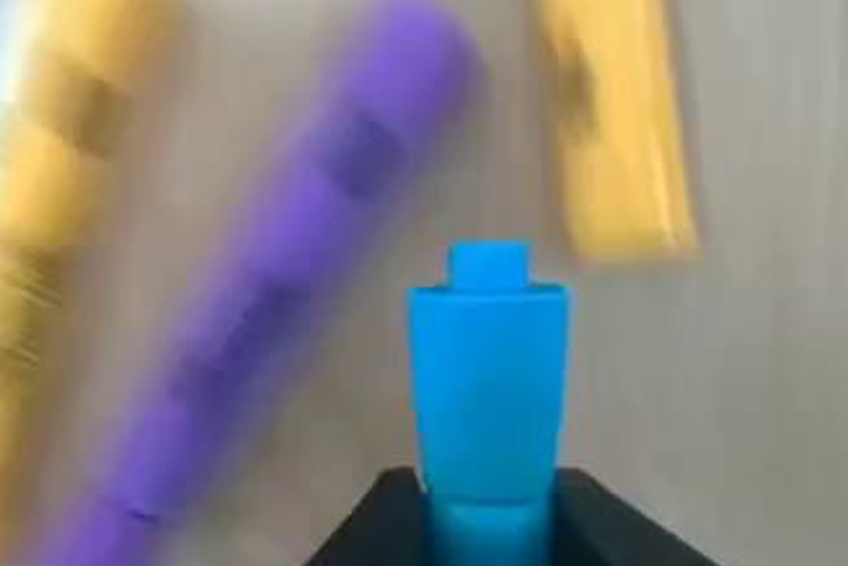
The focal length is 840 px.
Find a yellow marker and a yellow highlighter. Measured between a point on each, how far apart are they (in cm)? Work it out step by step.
Yellow marker: at (608, 34), depth ≈ 12.2 cm
Yellow highlighter: at (109, 6), depth ≈ 13.3 cm
Gap in the image plane ≈ 7.7 cm
Depth gap = 13.3 - 12.2 = 1.1 cm
Total distance = √(gap in the image plane² + depth gap²) = √(7.7² + 1.1²) = 7.8 cm
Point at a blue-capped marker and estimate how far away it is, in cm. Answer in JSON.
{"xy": [487, 319], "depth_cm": 8.9}
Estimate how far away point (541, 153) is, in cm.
14.0
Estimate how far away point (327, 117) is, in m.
0.129
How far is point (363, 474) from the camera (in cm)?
15.0
